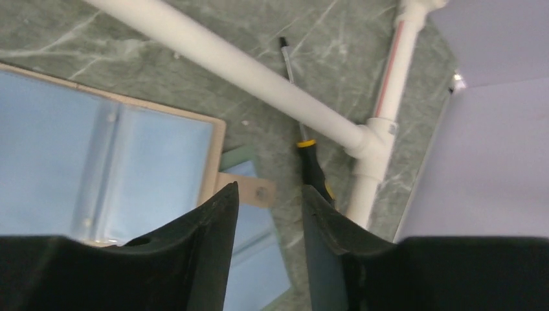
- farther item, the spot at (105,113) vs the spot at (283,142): The spot at (283,142).
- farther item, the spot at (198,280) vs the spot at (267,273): The spot at (267,273).
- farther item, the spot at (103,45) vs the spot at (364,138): The spot at (364,138).
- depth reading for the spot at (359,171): 294 mm.
